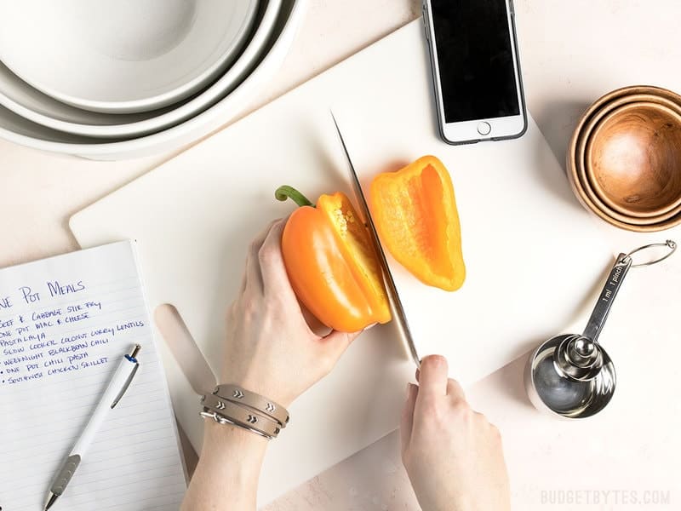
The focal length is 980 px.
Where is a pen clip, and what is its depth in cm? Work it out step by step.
Location: (129, 377)
Endpoints: (112, 408), (139, 345)
Apparent size = sqrt((139 - 112)**2 + (408 - 345)**2) = 69 px
Physical size ~ 5.4 cm
Distance from the camera = focal length * physical size / apparent size = 980 * 5.4 / 69 = 76.7 cm
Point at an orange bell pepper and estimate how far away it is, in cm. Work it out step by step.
Location: (333, 263)
Endpoints: (288, 186), (363, 326)
Apparent size = sqrt((363 - 288)**2 + (326 - 186)**2) = 159 px
Physical size ~ 11.7 cm
Distance from the camera = focal length * physical size / apparent size = 980 * 11.7 / 159 = 72.1 cm
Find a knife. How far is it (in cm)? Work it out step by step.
Location: (382, 257)
Endpoints: (331, 114), (418, 364)
Apparent size = sqrt((418 - 331)**2 + (364 - 114)**2) = 265 px
Physical size ~ 20.6 cm
Distance from the camera = focal length * physical size / apparent size = 980 * 20.6 / 265 = 76.2 cm
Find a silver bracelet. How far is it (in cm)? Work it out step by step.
Location: (240, 415)
Endpoints: (201, 399), (279, 431)
Apparent size = sqrt((279 - 201)**2 + (431 - 399)**2) = 84 px
Physical size ~ 6.3 cm
Distance from the camera = focal length * physical size / apparent size = 980 * 6.3 / 84 = 73.5 cm
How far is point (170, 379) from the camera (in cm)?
78.3
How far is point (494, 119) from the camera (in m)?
0.775
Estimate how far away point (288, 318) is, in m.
0.735
